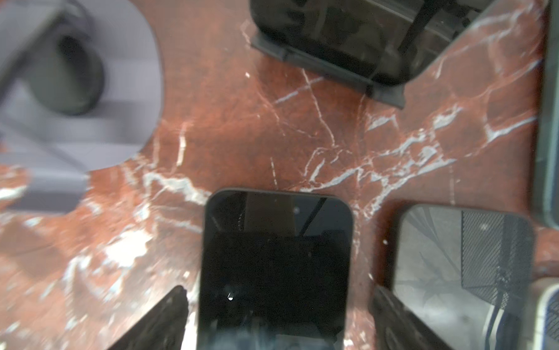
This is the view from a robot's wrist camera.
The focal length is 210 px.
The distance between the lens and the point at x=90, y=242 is 102 mm.
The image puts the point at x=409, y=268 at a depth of 104 mm.
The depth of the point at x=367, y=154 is 111 mm.
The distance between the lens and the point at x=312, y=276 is 102 mm.
